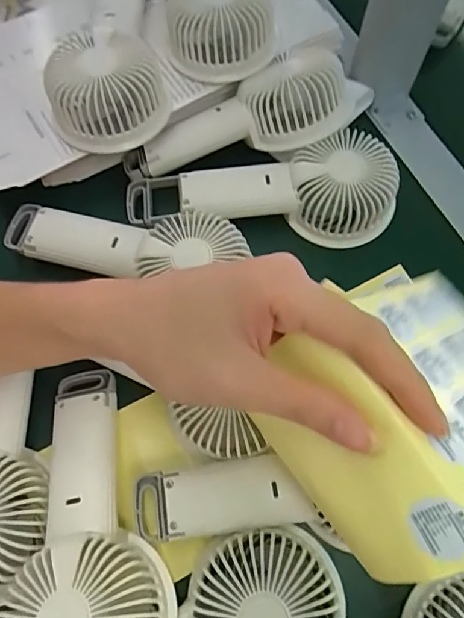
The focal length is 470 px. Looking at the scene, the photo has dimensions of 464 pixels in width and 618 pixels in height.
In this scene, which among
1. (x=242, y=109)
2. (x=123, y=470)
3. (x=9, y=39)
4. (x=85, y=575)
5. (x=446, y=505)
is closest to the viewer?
(x=446, y=505)

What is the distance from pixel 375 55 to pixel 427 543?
1.189 feet

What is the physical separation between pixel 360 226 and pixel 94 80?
0.213m

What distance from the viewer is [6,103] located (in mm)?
360

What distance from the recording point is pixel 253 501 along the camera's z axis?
0.277 meters

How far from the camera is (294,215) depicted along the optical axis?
356mm

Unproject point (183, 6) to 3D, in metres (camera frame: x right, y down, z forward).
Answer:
(-0.037, -0.231, 0.359)

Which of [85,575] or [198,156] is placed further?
[198,156]

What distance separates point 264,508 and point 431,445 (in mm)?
127

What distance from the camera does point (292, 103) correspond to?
0.344m

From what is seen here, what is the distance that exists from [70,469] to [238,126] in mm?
263

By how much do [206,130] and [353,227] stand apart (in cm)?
13.3

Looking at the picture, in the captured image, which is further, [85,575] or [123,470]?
[123,470]

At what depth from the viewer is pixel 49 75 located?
12.67 inches

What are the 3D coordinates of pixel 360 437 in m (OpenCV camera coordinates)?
(0.051, 0.051, 0.185)

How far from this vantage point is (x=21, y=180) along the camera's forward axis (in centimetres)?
33.6

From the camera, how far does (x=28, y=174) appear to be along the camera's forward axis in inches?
13.19

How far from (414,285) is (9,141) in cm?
30.2

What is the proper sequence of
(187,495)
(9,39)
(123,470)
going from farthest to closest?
1. (9,39)
2. (123,470)
3. (187,495)

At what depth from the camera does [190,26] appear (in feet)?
1.133

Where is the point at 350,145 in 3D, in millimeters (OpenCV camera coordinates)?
(88, -121, 349)

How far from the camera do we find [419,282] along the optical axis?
25.8cm

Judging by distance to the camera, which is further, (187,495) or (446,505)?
(187,495)
